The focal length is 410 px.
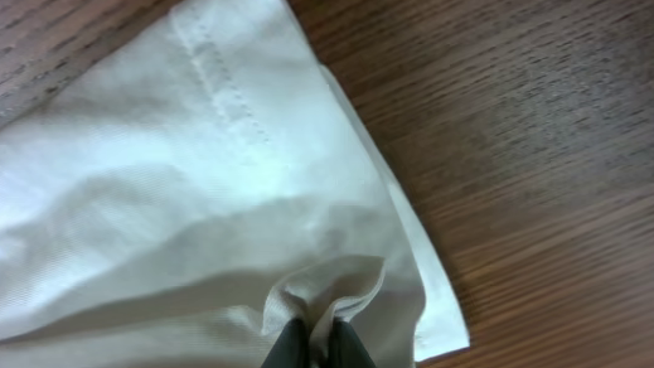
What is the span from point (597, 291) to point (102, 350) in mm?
206

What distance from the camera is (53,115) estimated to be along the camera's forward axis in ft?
0.353

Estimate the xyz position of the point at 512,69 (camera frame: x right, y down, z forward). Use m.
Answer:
(0.055, -0.034, 0.121)

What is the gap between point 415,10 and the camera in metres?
0.109

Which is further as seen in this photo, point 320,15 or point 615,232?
point 615,232

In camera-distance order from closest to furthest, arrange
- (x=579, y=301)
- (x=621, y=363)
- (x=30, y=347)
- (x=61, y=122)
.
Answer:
(x=61, y=122) → (x=30, y=347) → (x=579, y=301) → (x=621, y=363)

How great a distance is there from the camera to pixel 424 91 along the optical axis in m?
0.122

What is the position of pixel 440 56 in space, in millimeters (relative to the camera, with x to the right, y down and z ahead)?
(32, -36, 117)

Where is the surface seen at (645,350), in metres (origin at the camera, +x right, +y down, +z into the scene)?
(0.165, 0.086, 0.209)

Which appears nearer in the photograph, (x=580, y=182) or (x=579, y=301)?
(x=580, y=182)

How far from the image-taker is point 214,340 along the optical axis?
5.78 inches

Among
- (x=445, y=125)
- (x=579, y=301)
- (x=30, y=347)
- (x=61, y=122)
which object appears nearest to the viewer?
(x=61, y=122)

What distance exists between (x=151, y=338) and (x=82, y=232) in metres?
0.047

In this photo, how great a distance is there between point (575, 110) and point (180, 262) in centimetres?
13.7

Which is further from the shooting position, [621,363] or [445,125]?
[621,363]

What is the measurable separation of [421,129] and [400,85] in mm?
17

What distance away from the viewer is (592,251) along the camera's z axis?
0.542 ft

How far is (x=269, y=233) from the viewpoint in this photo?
13.2 cm

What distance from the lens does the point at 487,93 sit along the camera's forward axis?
0.124 metres

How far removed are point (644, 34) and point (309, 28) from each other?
98mm

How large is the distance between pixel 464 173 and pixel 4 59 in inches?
5.42

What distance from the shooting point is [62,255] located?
13.0 cm

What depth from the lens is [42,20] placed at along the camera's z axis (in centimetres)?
10.2
